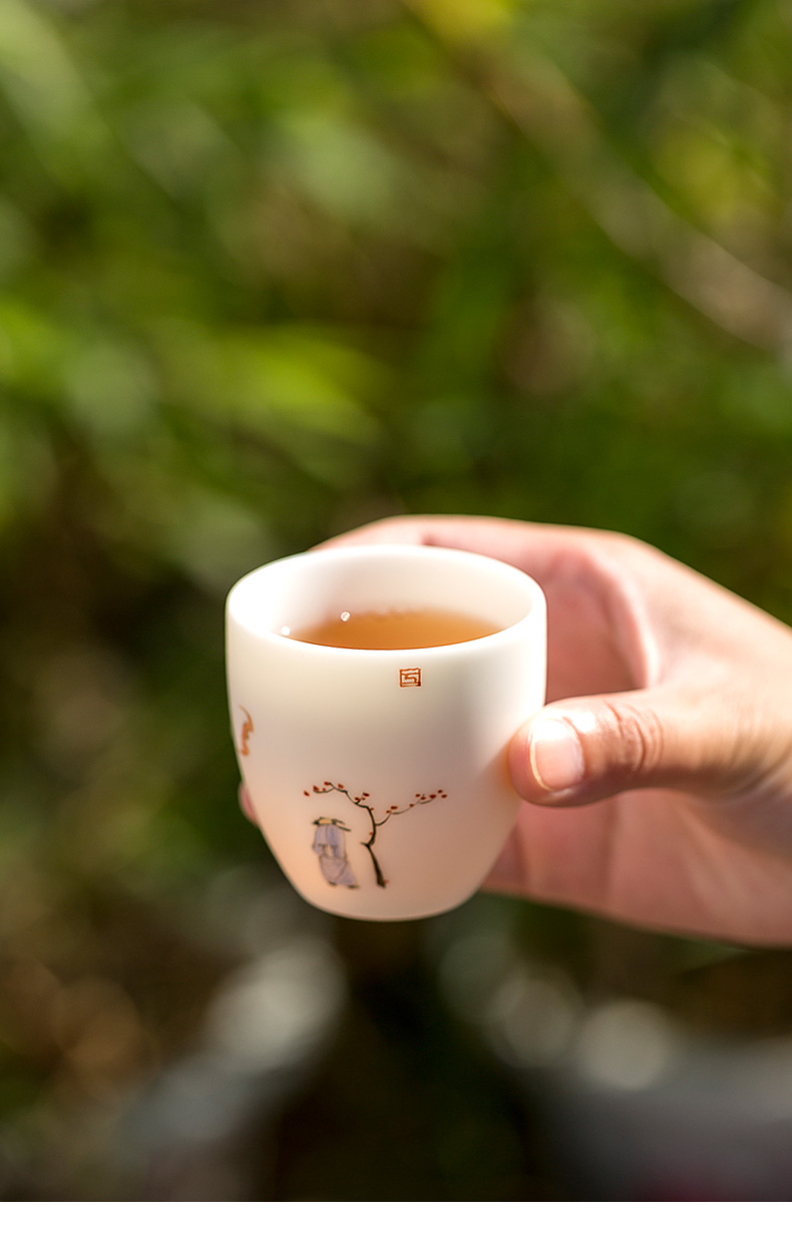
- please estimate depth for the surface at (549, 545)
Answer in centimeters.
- About 44.5 centimeters from the camera.
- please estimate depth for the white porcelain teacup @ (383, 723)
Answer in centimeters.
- About 32.4 centimeters from the camera.
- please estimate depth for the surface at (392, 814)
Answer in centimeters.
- About 33.7 centimeters from the camera.
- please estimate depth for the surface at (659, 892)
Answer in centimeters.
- About 46.1 centimeters from the camera.
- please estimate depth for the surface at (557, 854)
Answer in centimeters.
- About 47.1 centimeters from the camera.
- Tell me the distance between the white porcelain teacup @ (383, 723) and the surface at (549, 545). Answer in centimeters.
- Best guess: 13.5 centimeters.
